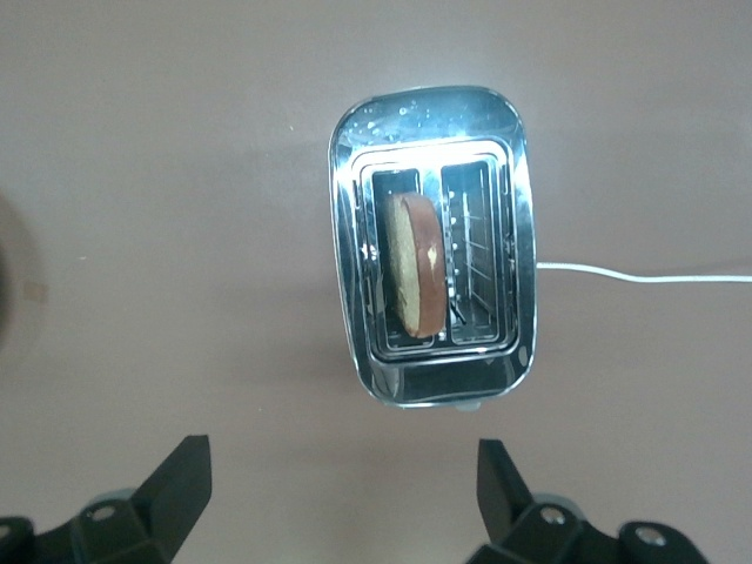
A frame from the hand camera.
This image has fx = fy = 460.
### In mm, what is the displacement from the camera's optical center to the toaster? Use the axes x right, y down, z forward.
(51, -104, 338)

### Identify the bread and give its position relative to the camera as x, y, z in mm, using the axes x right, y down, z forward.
(23, -34, 301)

